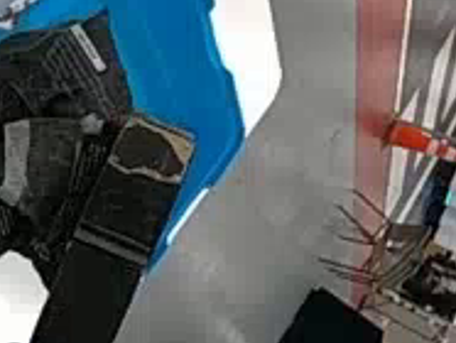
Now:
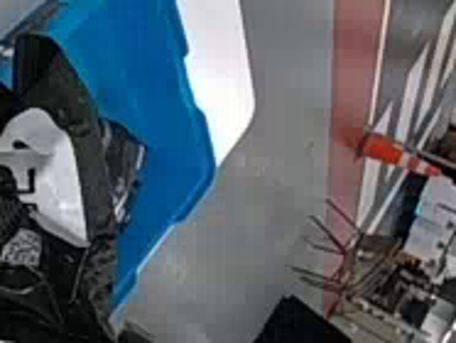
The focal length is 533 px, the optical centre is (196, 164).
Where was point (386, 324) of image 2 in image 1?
[418, 316]
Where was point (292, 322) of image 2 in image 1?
[322, 314]
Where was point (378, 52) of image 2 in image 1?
[403, 38]
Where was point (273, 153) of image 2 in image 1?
[298, 142]
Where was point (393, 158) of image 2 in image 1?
[421, 145]
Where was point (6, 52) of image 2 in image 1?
[31, 0]
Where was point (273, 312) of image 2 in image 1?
[302, 304]
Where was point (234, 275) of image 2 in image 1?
[261, 267]
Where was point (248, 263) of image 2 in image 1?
[276, 254]
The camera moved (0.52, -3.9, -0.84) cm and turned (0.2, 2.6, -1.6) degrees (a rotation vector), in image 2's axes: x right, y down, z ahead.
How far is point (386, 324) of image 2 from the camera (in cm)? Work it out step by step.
In image 1: (418, 316)
Lens distortion: small
With the camera's turn undone = (418, 316) rotated by (-0.2, -2.6, 1.6) degrees = (386, 321)
Parallax in y = 321 − 324 = -3 px, too small to triangulate
Depth ≈ 712.3 cm
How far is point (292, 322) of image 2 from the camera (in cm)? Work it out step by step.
In image 1: (322, 314)
Lens distortion: small
With the camera's turn undone = (322, 314) rotated by (-0.2, -2.6, 1.6) degrees = (293, 318)
Parallax in y = 318 − 322 = -4 px, too small to triangulate
Depth ≈ 466.8 cm
